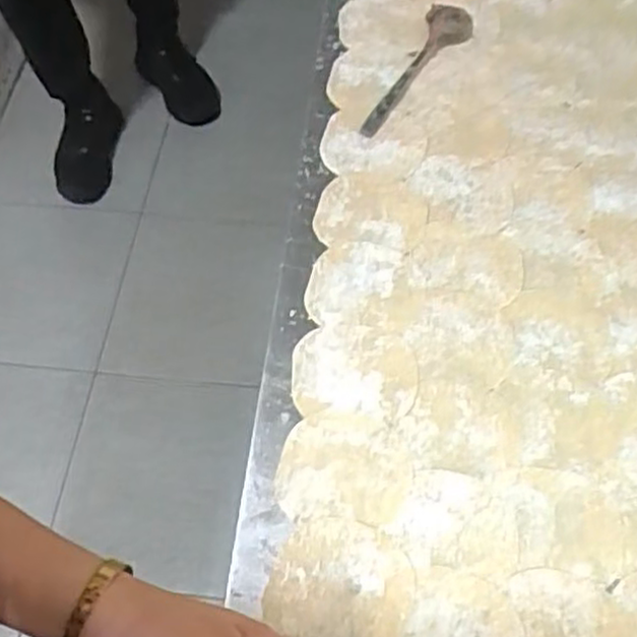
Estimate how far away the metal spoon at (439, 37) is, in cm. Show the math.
Edges: (449, 5), (371, 138)
Physical span parallel to the image plane ≈ 13.3 cm
Apparent span = √((449 − 371)² + (138 − 5)²) = 154 px
Focal length ≈ 740 px
Distance from the camera = focal length × physical span ÷ apparent span = 740 × 13.3 ÷ 154 = 63.9 cm
